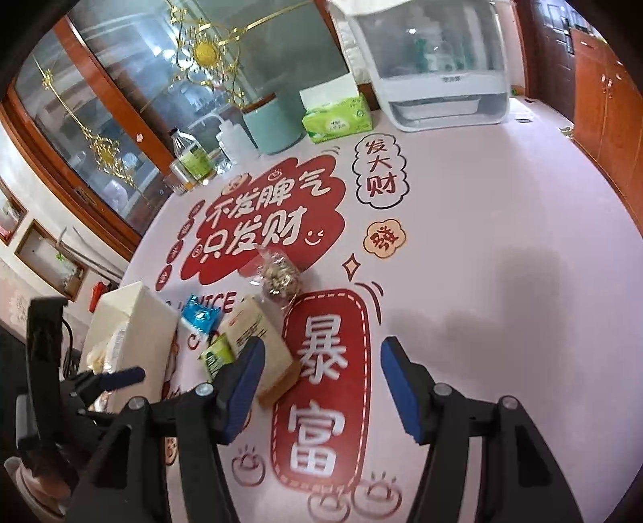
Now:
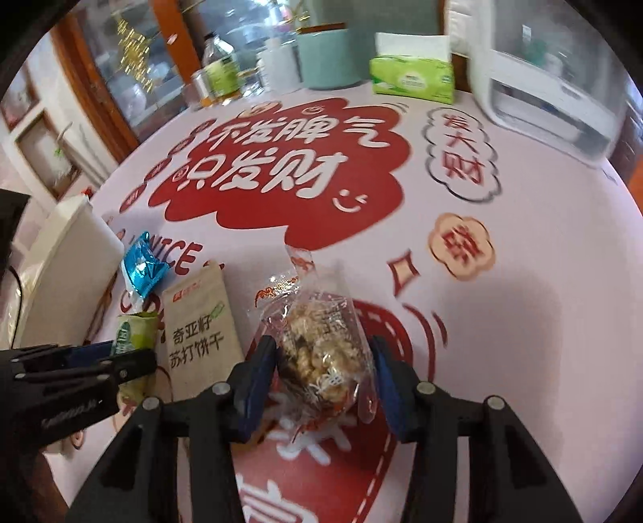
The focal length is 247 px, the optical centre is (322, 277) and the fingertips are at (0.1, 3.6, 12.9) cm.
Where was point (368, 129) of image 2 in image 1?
[315, 180]
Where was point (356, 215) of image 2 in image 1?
[319, 245]
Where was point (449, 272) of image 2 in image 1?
[378, 257]
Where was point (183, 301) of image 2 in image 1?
[237, 322]
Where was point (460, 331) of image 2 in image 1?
[390, 285]
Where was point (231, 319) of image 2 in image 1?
[268, 320]
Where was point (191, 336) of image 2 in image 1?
[248, 338]
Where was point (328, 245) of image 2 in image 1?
[307, 267]
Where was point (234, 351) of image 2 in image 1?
[275, 335]
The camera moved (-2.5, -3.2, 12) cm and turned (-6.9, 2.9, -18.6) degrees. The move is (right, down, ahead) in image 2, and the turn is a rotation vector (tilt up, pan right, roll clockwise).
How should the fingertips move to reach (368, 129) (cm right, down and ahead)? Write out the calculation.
Same point in image 1: (315, 180)
Lens distortion: too large to triangulate
Estimated depth ~ 24.6 cm
Right of the camera ~ 5.4 cm
Down from the camera ~ -17.2 cm
Offset = (right, down, depth) - fingertips = (5.4, -17.2, 24.6) - (0.1, 3.6, 12.9) = (5.3, -20.8, 11.7) cm
Is that point where the fingertips would close? no
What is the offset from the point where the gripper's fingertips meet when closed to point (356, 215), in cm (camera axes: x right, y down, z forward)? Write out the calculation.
Same point in image 1: (319, 245)
Lens distortion: small
Without the rotation = (319, 245) rotated by (6.9, -2.9, 18.6) degrees = (322, 213)
Disparity in x = 322 - 356 = -34 px
Pixels from centre = 322 - 322 = 0 px
Depth = (focal length * move right - pixels from centre * move ahead) / disparity = (247 * (-2.5) - 0 * 12) / (-34) = (-617.5 - 0) / (-34) = -617.5 / (-34) = 18.2 cm
Right of the camera = (x - centre x) * depth / focal length = (356 - 322) * 18.2 / 247 = 2.5 cm
Down from the camera = (y - centre y) * depth / focal length = (215 - 277) * 18.2 / 247 = -4.6 cm
Offset = (right, down, depth) - fingertips = (2.5, -4.6, 18.2) - (0.1, 3.6, 12.9) = (2.4, -8.2, 5.3) cm
Is that point where the fingertips would close? no
